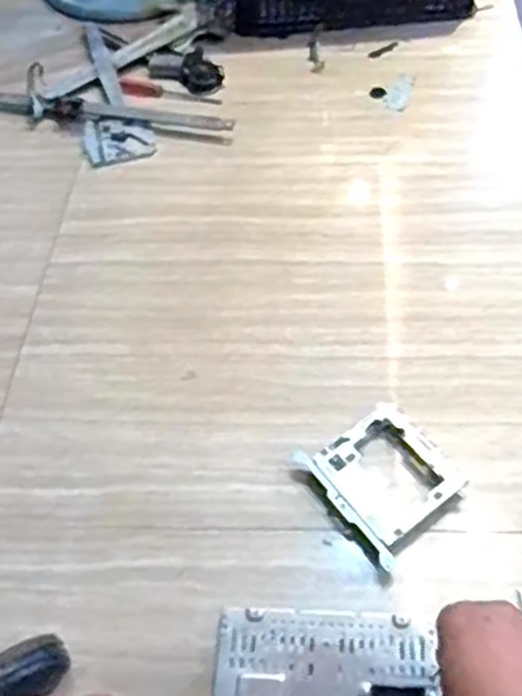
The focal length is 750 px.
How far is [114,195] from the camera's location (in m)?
1.25

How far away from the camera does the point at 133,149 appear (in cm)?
132.1

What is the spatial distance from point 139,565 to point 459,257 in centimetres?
63.0

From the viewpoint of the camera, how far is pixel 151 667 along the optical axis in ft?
2.68

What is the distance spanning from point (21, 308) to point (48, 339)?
0.07 metres

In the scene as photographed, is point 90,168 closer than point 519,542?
No

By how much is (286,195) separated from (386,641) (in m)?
0.79

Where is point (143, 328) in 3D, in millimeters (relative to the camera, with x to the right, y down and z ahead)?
(-166, -28, 1073)

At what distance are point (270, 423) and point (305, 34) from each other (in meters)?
0.92

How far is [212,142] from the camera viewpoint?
1.31 m

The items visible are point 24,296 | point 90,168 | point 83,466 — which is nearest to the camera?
point 83,466

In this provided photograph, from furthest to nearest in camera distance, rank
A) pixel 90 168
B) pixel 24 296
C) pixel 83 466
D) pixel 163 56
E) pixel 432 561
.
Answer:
pixel 163 56
pixel 90 168
pixel 24 296
pixel 83 466
pixel 432 561

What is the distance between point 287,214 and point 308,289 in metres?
0.17

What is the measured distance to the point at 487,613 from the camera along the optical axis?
44.3 cm

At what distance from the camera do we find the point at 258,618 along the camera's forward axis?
2.056ft

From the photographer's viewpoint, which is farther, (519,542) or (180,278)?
(180,278)

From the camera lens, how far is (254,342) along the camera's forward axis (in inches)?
40.96

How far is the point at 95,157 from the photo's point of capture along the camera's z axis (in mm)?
1309

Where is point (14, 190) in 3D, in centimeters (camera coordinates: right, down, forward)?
(-41.1, -26.4, 126.4)

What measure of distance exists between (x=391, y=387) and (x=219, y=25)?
935 mm

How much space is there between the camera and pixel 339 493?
869 mm

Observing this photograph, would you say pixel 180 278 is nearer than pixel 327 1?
Yes

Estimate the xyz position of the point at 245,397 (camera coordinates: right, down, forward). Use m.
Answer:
(-0.019, 0.065, 0.993)
